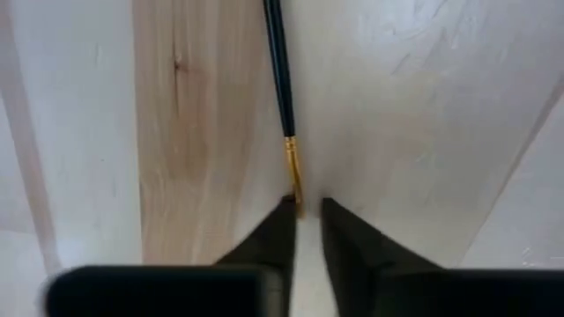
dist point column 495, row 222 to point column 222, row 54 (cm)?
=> 9.5 cm.
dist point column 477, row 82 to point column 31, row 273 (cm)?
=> 16.9 cm.
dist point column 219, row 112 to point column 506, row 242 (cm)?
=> 9.9 cm.
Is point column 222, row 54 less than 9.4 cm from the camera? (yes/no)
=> Yes.
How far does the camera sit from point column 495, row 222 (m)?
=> 0.088 m.
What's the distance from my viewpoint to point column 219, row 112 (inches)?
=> 3.1 in.
